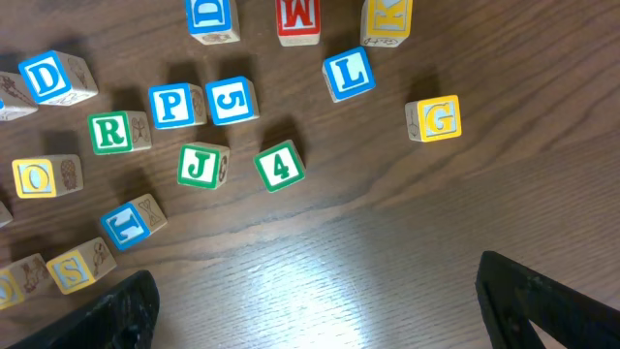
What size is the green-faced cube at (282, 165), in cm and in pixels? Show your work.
Physical size ≈ 3.2 cm
Edge pixels: (260, 176), (300, 157)
Apparent size = sqrt((300 - 260)^2 + (176 - 157)^2) = 44 px
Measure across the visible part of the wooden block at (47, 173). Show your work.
Physical size ≈ 3.1 cm
Edge pixels: (45, 156), (51, 197)
Apparent size = sqrt((51 - 45)^2 + (197 - 156)^2) = 41 px
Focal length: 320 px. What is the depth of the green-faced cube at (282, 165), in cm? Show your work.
Depth = focal length * physical size / apparent size = 320 * 3.2 / 44 = 23.3 cm
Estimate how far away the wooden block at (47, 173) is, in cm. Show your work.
Depth = focal length * physical size / apparent size = 320 * 3.1 / 41 = 24.2 cm
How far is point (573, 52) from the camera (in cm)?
24.9
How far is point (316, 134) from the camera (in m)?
0.260
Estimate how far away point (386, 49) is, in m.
0.249
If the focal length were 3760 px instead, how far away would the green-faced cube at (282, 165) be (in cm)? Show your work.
Depth = focal length * physical size / apparent size = 3760 * 3.2 / 44 = 273.5 cm
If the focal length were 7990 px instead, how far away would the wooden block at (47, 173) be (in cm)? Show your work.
Depth = focal length * physical size / apparent size = 7990 * 3.1 / 41 = 604.1 cm
